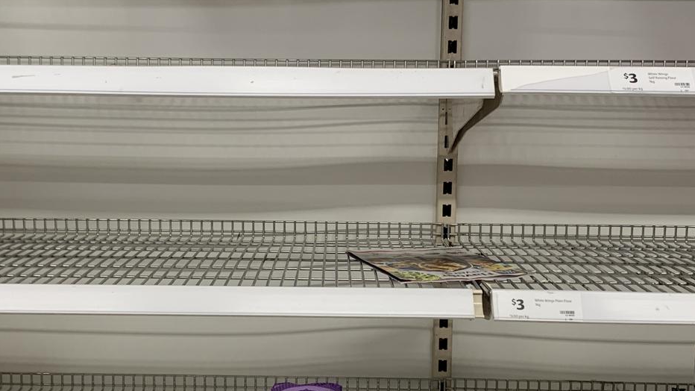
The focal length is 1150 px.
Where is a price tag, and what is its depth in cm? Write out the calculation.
Position in the image: (652, 80)
Endpoints: (608, 79), (694, 80)
Span in pixels = sqrt((694 - 608)**2 + (80 - 79)**2) = 86 px
Physical span ~ 11.5 cm
Depth = focal length * physical span / span in pixels = 1150 * 11.5 / 86 = 153.8 cm
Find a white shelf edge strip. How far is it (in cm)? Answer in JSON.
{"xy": [169, 83], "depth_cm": 155.8}
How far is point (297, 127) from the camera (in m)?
2.043
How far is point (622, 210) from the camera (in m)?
2.041
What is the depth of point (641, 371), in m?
2.093
